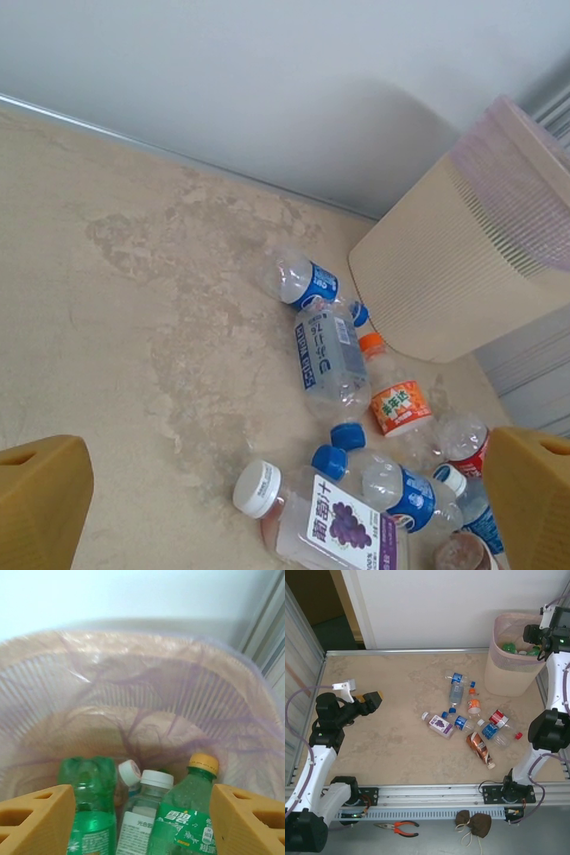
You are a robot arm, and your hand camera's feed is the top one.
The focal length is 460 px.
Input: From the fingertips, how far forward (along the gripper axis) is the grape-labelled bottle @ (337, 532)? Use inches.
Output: It's 6.6 inches.
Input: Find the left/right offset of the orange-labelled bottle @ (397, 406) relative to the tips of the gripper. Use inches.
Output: Should be 4.9 inches to the right.
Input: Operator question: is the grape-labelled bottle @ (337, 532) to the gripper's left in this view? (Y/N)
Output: N
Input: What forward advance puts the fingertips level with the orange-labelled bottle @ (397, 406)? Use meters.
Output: 0.321 meters in the pointing direction.
